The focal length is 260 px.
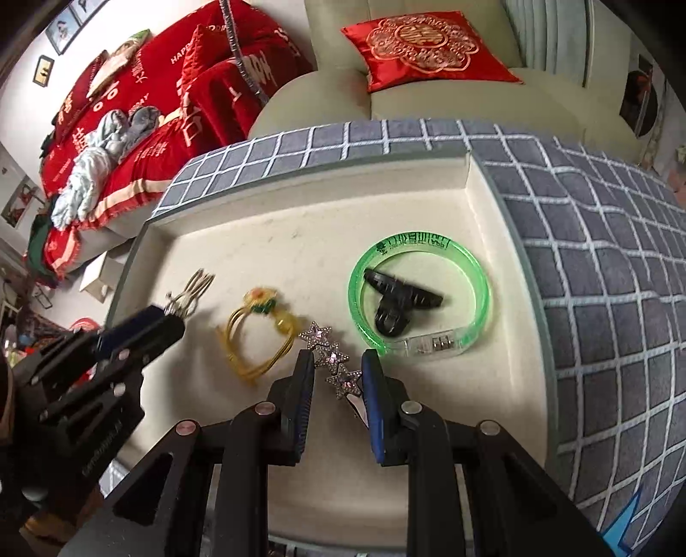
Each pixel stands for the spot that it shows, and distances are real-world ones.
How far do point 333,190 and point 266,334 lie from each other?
0.109m

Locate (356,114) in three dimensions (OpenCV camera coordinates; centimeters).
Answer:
(3.9, -33.4, 41.1)

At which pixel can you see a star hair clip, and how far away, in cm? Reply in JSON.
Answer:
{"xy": [330, 357], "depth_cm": 13.3}

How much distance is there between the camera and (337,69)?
594 mm

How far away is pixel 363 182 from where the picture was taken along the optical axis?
17.1 centimetres

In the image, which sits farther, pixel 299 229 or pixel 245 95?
pixel 245 95

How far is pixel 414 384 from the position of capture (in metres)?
0.121

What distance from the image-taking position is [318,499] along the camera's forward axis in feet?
0.343

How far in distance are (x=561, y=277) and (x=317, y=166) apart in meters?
0.179

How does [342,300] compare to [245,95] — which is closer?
[342,300]

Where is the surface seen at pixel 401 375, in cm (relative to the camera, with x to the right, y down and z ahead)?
(3.2, 4.1, 12.4)

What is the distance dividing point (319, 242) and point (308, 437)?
0.394ft

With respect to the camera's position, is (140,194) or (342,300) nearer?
(342,300)

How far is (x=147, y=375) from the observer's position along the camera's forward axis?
16.3 cm

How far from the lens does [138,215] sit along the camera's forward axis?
88.3 cm

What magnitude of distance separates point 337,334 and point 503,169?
0.620 ft

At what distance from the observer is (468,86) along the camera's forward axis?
0.400 metres

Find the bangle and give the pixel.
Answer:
[422, 291]

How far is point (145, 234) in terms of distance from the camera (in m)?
0.204
